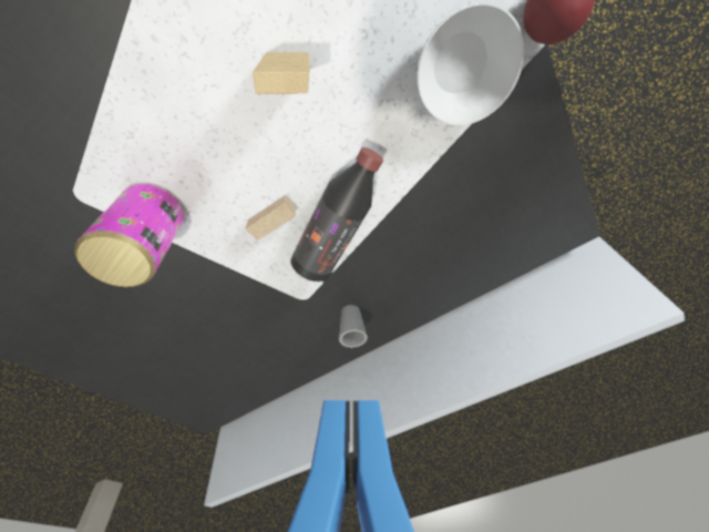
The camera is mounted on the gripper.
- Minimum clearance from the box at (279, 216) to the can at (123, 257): 80 mm
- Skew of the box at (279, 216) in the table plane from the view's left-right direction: 32 deg
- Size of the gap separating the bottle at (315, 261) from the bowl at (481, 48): 68 mm
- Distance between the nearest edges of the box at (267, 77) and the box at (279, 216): 141 mm
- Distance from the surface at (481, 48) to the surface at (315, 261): 296 mm
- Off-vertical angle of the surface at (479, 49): 90 deg
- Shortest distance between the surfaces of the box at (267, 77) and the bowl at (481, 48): 105 mm
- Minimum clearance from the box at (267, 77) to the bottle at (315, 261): 88 mm
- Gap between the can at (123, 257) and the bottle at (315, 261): 145 mm
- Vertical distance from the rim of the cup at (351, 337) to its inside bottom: 56 mm
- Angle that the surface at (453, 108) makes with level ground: 44 deg
